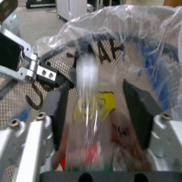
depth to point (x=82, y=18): 19 cm
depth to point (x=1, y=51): 14 cm
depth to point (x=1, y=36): 13 cm
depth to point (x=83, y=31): 19 cm
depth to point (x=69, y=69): 20 cm
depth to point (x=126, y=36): 18 cm
